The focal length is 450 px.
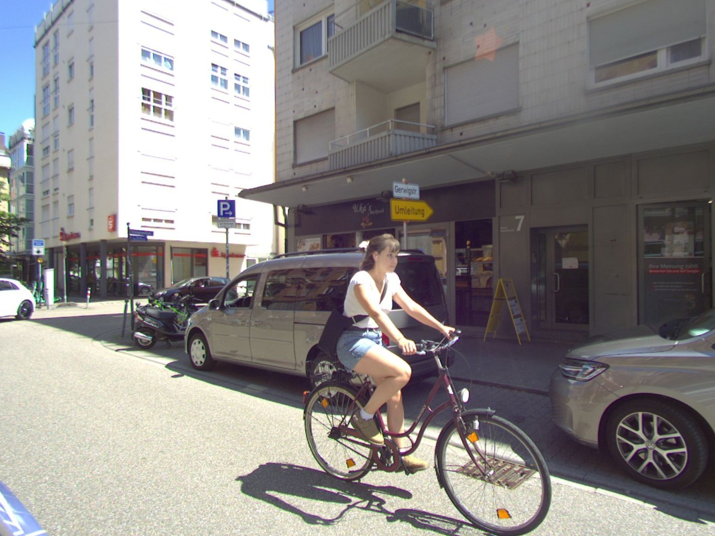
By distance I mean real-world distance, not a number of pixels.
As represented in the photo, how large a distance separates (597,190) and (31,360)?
35.1ft

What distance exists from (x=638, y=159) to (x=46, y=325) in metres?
16.1

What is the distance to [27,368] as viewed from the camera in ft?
24.5

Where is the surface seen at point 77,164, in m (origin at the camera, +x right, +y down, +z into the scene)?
(-16.78, -6.04, 27.31)

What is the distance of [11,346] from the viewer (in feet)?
32.3

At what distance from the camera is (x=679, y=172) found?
7545mm

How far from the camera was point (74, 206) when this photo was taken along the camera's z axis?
27.8 metres

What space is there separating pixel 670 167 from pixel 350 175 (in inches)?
235

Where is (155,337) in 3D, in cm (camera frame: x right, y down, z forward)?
(-403, 136, 913)

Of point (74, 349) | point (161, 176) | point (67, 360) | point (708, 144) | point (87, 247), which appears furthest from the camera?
point (87, 247)

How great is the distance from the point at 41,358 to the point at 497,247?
12765 mm

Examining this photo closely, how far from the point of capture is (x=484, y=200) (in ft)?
32.1

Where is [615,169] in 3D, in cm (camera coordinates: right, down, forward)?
(464, -173, 815)

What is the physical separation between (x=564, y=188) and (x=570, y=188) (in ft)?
0.40

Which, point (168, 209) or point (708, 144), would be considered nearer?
point (708, 144)

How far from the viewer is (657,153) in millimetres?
7654

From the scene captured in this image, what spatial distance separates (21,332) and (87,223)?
15773mm

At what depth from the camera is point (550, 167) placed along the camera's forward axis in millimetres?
8827

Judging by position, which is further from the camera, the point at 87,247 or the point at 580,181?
the point at 87,247

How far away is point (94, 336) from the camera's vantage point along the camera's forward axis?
38.4ft

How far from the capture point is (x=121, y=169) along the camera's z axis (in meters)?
22.9

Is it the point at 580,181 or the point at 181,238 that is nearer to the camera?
the point at 580,181

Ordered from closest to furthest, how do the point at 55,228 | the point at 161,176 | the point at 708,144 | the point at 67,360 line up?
the point at 708,144, the point at 67,360, the point at 161,176, the point at 55,228
